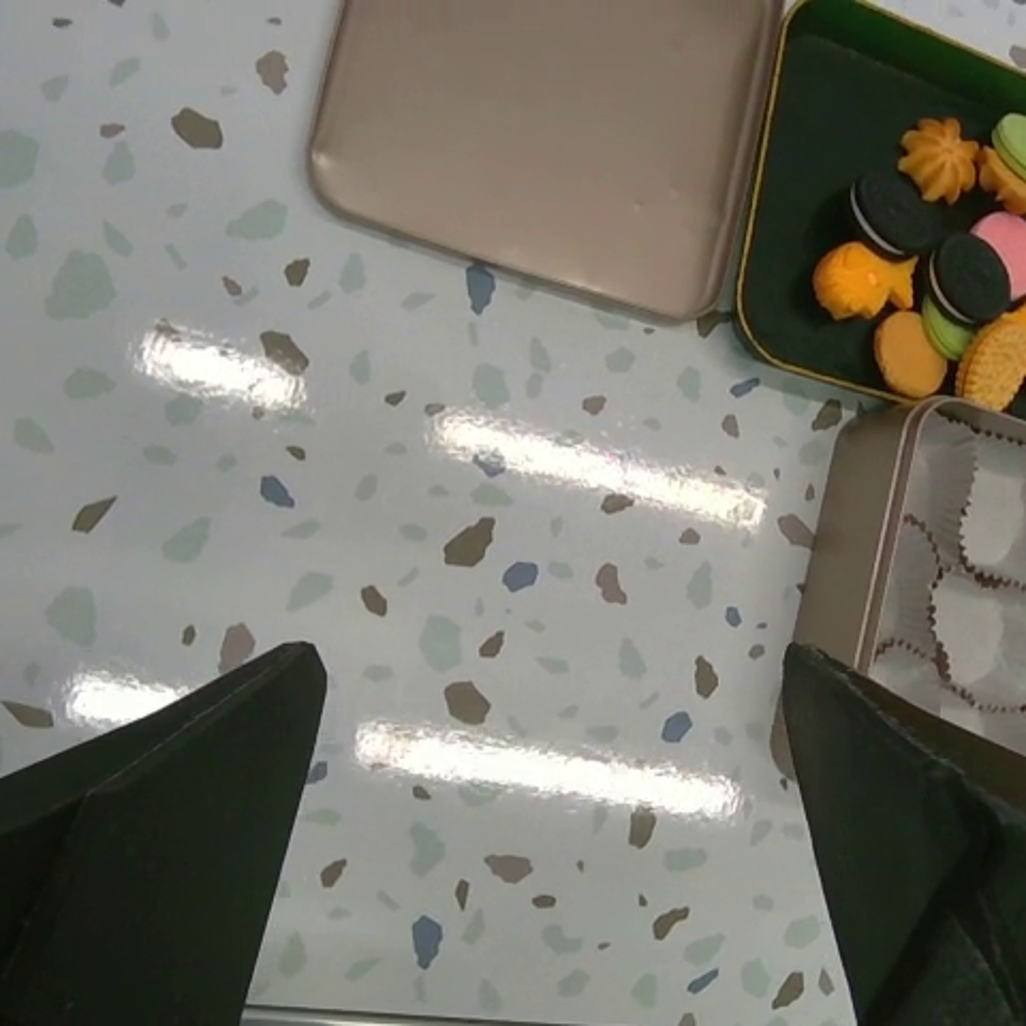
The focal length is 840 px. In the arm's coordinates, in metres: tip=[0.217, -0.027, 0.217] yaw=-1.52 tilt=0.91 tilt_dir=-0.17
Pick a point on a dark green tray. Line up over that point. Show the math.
Dark green tray: pixel (864, 73)
Spot straight below the gripper: (430, 597)
Error right in the picture ≈ 0.209 m
Error up in the picture ≈ 0.258 m
Picture right, in the arm's axes = (cos(yaw), sin(yaw)) = (cos(-1.52), sin(-1.52)) = (0.051, -0.999)
Picture up, in the arm's axes = (-sin(yaw), cos(yaw)) = (0.999, 0.051)
Move = error right * picture right + error up * picture up = 0.209 * (0.051, -0.999) + 0.258 * (0.999, 0.051) = (0.268, -0.196) m
Target = tip + move = (0.217, -0.027) + (0.268, -0.196) = (0.485, -0.223) m
Length of the move = sqrt(0.268^2 + (-0.196)^2) = 0.332 m
Lined up before moving (within 0.02 m)? 0.332 >= 0.02, so no
